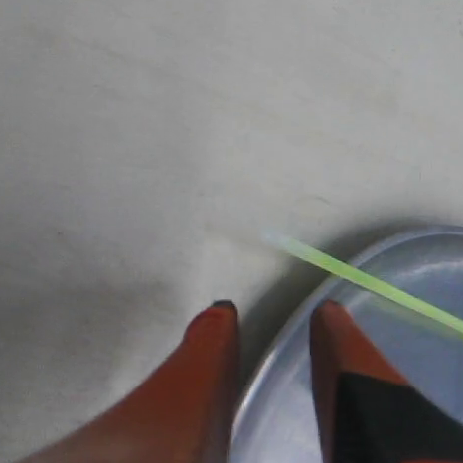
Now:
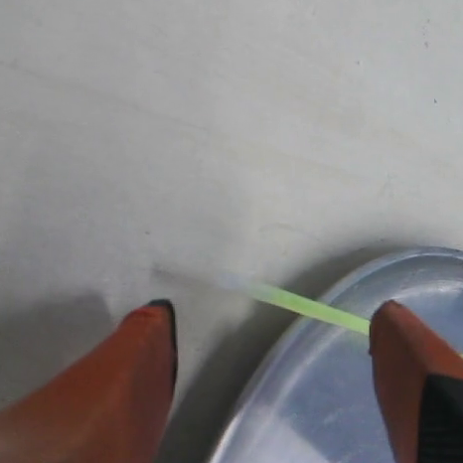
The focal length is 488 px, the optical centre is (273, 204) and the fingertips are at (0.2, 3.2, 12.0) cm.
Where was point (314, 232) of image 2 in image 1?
[346, 205]
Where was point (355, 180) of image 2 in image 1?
[386, 160]
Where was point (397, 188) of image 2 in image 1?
[428, 170]
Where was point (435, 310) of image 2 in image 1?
[456, 282]
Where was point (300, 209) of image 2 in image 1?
[334, 183]
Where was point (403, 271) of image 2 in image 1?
[427, 246]
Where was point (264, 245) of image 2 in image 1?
[301, 214]
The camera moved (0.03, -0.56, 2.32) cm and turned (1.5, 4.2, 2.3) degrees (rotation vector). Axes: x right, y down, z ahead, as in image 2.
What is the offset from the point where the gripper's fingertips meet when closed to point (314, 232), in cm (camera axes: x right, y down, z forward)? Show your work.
Same point in image 1: (346, 205)
Lens distortion: small
Without the rotation = (346, 205) rotated by (-1.5, -4.2, -2.3) degrees = (310, 216)
Shift in y = 216 - 232 = -16 px
Pixels from centre = 216 - 204 = 12 px
Depth = (focal length × move down - pixels from centre × move ahead) / shift = (488 × (-0.56) - 12 × 2.32) / (-16) = (-273.28 - 27.84) / (-16) = -301.12 / (-16) = 18.8 cm
Right of the camera = (x - centre x) × depth / focal length = (314 - 273) × 18.8 / 488 = 1.6 cm
Down from the camera = (y - centre y) × depth / focal length = (232 - 204) × 18.8 / 488 = 1.1 cm
Offset = (right, down, depth) - fingertips = (1.6, 1.1, 18.8) - (0.2, 3.2, 12.0) = (1.4, -2.1, 6.8) cm
Between the fingers? no
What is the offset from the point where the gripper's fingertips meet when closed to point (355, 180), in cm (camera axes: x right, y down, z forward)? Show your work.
Same point in image 1: (386, 160)
Lens distortion: small
Without the rotation = (386, 160) rotated by (-1.5, -4.2, -2.3) degrees = (347, 170)
Shift in y = 170 - 180 = -10 px
Pixels from centre = 170 - 204 = -34 px
Depth = (focal length × move down - pixels from centre × move ahead) / shift = (488 × (-0.56) - (-34) × 2.32) / (-10) = (-273.28 - (-78.88)) / (-10) = -194.4 / (-10) = 19.4 cm
Right of the camera = (x - centre x) × depth / focal length = (355 - 273) × 19.4 / 488 = 3.3 cm
Down from the camera = (y - centre y) × depth / focal length = (180 - 204) × 19.4 / 488 = -1.0 cm
Offset = (right, down, depth) - fingertips = (3.3, -1.0, 19.4) - (0.2, 3.2, 12.0) = (3.1, -4.2, 7.4) cm
Between the fingers? no
